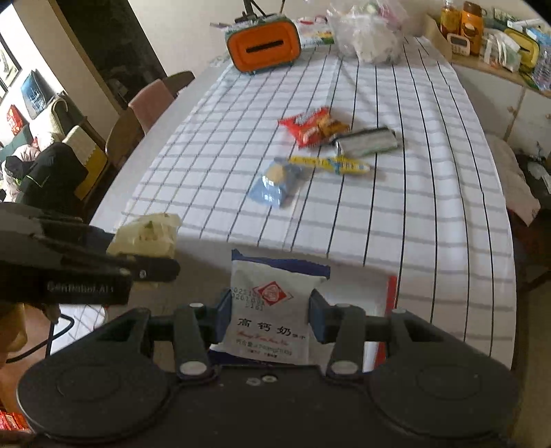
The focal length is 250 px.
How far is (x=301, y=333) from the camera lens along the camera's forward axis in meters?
0.130

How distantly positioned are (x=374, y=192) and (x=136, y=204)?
0.428m

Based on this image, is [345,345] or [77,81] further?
[77,81]

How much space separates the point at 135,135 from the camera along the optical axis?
729 mm

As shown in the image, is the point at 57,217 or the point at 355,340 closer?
the point at 355,340

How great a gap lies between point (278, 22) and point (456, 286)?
2.214 ft

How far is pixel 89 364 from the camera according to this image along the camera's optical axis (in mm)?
48

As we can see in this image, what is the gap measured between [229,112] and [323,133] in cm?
25.6

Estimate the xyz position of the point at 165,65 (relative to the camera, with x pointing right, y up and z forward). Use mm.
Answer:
(-553, 888, 1064)

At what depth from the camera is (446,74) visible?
0.460 metres

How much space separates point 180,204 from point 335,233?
0.858 ft

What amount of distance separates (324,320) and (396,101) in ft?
1.697

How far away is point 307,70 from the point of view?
56.9 centimetres

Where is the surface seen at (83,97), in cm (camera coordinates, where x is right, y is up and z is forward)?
(-150.7, 109.7, 143.7)

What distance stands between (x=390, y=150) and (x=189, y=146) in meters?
0.391

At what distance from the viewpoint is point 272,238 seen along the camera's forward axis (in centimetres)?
34.6

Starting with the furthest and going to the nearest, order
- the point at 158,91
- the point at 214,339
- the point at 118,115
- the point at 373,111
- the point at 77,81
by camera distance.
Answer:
the point at 118,115, the point at 77,81, the point at 158,91, the point at 373,111, the point at 214,339

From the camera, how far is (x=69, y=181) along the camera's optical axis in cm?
134.1

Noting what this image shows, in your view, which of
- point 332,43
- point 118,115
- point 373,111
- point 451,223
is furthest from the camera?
point 118,115

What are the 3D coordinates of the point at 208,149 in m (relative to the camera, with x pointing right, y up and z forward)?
(-0.121, 0.166, 0.481)

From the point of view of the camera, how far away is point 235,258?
0.472 feet

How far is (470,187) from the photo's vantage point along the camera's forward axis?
302mm
